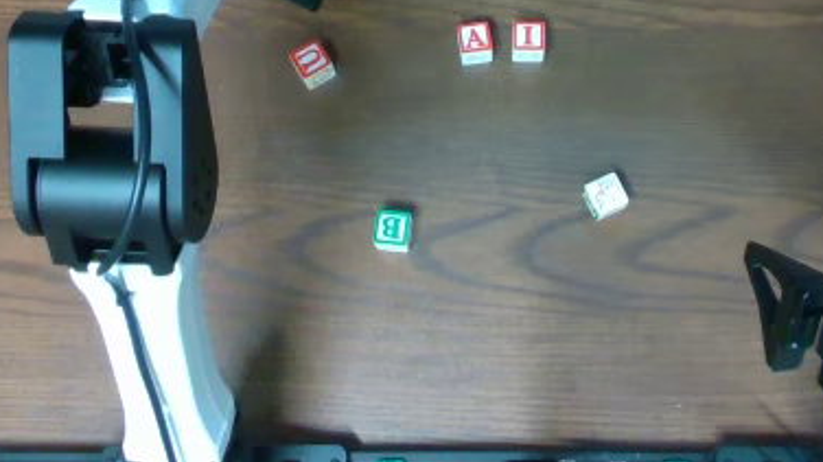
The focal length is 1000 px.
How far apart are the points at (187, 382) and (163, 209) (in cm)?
15.4
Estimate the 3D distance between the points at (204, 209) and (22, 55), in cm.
12.7
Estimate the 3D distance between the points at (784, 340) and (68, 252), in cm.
40.1
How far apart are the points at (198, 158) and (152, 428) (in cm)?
21.0
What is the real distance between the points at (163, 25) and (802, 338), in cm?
39.3
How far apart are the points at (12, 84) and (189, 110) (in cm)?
9.0
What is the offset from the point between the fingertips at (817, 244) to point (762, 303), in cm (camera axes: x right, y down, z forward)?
-4.6, 3.0, -4.0
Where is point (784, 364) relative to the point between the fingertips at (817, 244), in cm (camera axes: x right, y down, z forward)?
-4.0, 6.0, -6.8
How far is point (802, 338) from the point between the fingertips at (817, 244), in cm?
10.0
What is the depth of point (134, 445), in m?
0.653
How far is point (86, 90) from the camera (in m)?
0.559
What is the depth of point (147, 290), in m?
0.567
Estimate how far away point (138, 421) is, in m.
0.640
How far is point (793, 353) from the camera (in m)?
0.581
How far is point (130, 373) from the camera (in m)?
0.611
